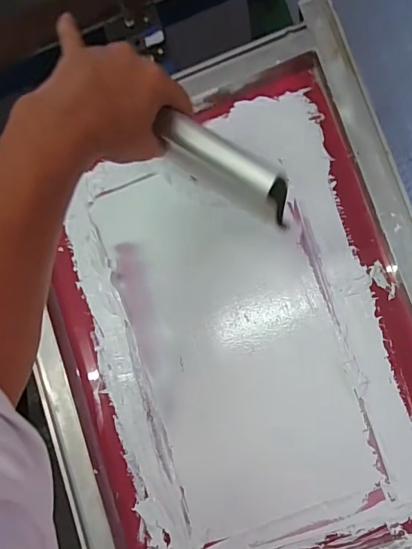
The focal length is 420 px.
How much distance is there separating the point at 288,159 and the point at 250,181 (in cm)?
18.6

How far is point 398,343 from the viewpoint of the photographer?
1.462ft

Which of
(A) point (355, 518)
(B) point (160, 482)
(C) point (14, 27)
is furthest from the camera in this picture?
(C) point (14, 27)

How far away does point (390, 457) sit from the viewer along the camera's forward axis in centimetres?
41.1

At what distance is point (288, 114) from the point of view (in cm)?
56.1

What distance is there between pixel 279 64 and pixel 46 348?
1.439 feet

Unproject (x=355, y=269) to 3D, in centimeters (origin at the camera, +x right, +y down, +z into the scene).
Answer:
(17.6, -0.3, 48.2)

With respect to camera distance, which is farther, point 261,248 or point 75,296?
point 75,296

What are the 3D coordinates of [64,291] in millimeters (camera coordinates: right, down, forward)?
(-171, 29, 567)

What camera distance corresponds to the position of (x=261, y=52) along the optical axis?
566 mm

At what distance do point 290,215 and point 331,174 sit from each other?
2.73 inches

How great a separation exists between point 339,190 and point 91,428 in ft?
1.355

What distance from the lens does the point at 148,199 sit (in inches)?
22.65

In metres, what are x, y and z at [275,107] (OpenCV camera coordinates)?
(0.092, -0.196, 0.567)

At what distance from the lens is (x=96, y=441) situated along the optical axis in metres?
0.502

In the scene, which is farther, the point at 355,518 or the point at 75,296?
the point at 75,296

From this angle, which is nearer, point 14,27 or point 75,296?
point 75,296

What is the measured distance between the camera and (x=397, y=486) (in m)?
0.399

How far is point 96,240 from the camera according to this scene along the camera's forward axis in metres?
0.579

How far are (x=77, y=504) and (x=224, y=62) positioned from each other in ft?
1.811

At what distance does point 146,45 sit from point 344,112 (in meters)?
0.292

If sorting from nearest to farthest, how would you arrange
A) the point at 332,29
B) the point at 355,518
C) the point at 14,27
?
the point at 355,518 < the point at 332,29 < the point at 14,27

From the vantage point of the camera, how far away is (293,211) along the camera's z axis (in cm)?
52.2
